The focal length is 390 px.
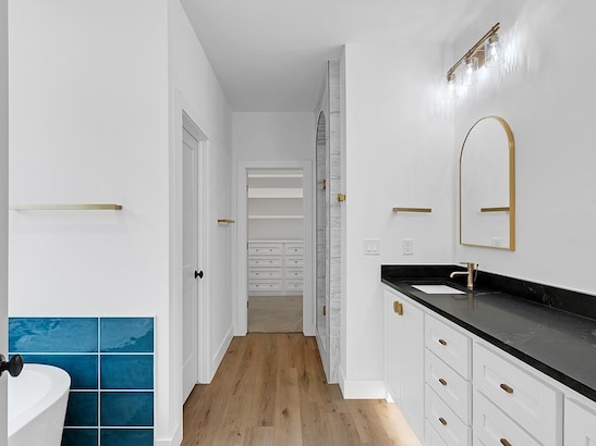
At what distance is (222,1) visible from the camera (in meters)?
2.30

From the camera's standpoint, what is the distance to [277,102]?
4.17 metres

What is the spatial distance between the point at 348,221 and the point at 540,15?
60.6 inches

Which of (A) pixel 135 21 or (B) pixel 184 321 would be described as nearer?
(A) pixel 135 21

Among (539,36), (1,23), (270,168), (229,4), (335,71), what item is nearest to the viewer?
(1,23)

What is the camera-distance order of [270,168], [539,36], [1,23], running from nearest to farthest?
[1,23], [539,36], [270,168]

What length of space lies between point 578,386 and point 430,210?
1.89 meters

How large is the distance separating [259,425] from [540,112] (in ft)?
7.69

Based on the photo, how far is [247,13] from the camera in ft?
8.00

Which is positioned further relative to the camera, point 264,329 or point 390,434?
point 264,329

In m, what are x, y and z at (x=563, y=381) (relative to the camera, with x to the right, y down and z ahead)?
(0.68, 0.40, 1.02)

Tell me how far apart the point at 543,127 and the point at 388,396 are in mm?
1961

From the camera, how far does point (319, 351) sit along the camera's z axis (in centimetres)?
384

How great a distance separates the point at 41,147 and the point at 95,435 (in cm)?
150

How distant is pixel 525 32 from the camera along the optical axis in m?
2.04

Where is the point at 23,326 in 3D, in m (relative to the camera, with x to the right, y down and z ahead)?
(-1.41, 0.53, 1.96)

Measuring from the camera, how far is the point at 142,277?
200cm

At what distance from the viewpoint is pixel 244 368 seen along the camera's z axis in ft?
11.2

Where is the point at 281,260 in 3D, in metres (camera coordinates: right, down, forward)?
(-0.29, 0.67, 6.93)

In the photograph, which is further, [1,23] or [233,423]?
[233,423]

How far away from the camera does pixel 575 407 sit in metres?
1.00

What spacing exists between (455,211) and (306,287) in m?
2.16

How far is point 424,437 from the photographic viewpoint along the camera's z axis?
6.53ft
